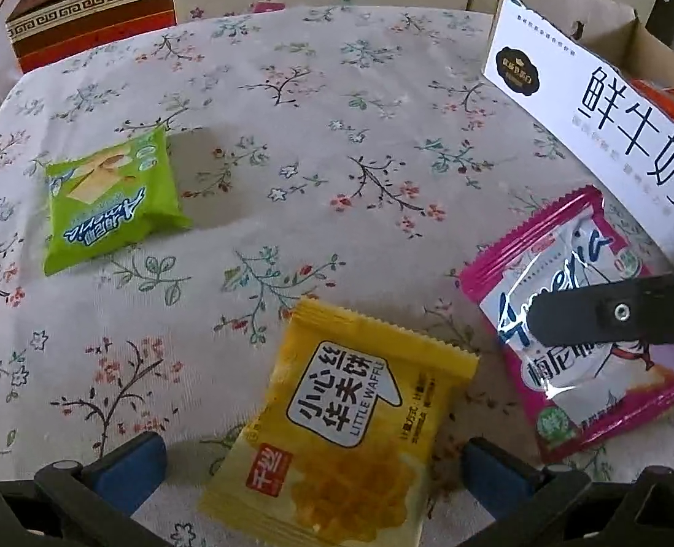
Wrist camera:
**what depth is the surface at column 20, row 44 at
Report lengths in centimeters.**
39.7

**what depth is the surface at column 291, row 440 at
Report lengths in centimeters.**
12.2

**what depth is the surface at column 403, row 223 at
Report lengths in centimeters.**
20.0

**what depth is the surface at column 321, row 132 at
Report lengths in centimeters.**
23.6

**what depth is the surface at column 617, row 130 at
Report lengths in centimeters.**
20.9

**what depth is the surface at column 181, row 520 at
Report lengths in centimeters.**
12.2

